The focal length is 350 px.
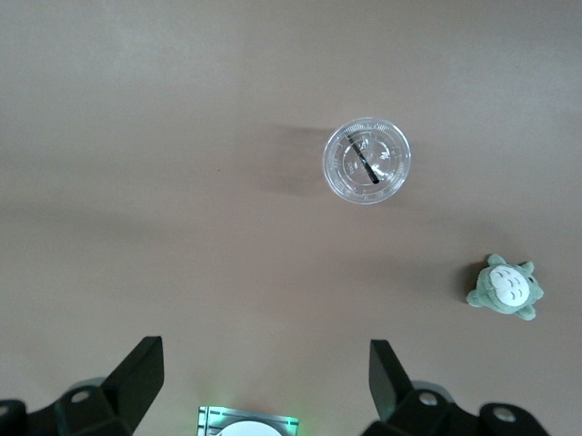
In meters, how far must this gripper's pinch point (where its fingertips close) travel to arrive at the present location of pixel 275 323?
0.476

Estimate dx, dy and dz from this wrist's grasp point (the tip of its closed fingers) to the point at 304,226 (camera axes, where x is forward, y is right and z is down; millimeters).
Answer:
(405, 28, -48)

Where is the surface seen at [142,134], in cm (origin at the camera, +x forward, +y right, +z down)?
(53.1, -22.9, -12.8)

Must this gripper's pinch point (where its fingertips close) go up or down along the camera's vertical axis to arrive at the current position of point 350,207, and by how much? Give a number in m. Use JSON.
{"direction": "up", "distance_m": 0.079}

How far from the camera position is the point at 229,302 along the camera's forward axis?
2.005 feet

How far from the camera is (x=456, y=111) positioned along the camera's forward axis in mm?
513

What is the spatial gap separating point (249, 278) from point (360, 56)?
1.262 ft

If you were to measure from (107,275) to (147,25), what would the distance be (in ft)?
1.318

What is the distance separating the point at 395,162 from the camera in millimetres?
401

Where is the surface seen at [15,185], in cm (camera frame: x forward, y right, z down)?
(55.7, -44.5, -5.4)

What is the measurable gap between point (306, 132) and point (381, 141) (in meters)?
0.158

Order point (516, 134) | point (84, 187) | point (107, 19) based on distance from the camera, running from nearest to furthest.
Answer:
point (107, 19)
point (516, 134)
point (84, 187)

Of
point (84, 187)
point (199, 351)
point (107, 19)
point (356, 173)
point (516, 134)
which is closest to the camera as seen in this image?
point (356, 173)

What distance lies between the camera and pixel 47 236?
1.909 ft

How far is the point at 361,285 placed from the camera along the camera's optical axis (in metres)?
0.597

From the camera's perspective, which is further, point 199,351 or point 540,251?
point 199,351

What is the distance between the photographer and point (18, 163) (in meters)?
0.547

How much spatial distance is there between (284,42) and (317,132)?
0.133 metres

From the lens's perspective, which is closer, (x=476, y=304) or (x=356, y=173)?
(x=356, y=173)

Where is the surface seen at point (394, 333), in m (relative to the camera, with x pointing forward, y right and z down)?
(0.623, 0.179, 0.203)

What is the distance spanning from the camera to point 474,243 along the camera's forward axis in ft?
1.873

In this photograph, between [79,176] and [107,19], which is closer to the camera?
[107,19]

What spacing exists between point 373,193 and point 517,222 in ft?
1.004

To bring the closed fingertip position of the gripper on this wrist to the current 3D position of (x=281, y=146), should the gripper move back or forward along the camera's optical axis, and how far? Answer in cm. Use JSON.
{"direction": "forward", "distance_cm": 36.9}

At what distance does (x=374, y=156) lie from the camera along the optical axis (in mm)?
403

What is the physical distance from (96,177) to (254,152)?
25.4 centimetres

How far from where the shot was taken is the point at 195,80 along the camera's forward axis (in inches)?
19.98
